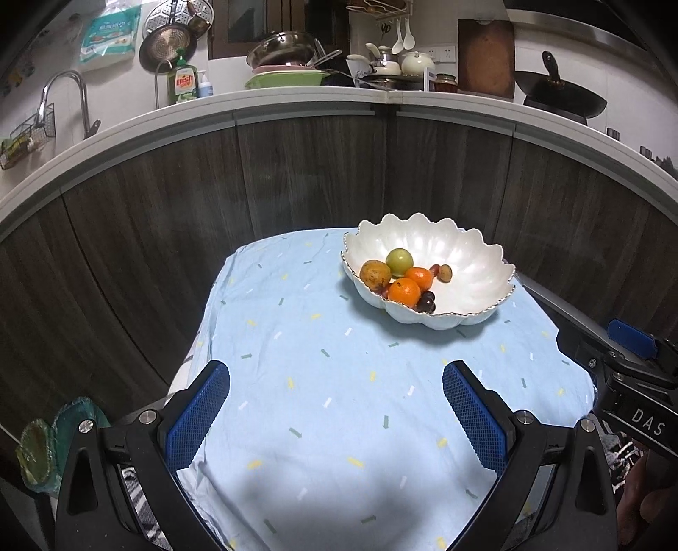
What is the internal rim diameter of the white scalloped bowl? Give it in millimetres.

269

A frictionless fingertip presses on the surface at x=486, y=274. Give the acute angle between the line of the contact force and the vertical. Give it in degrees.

50

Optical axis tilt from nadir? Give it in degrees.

54

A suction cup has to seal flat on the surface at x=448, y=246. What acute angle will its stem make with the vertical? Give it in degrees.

48

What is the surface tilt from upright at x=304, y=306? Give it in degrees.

90

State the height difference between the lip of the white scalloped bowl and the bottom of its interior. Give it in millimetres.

58

